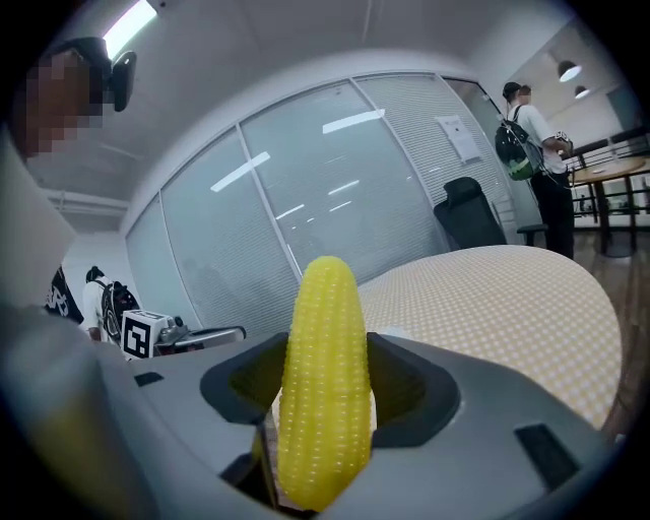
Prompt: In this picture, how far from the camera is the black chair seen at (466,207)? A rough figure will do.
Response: 79 cm

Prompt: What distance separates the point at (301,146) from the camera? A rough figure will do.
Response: 96 cm

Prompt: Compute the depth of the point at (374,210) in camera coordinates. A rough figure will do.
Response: 98 cm

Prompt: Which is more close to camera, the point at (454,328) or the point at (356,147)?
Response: the point at (454,328)

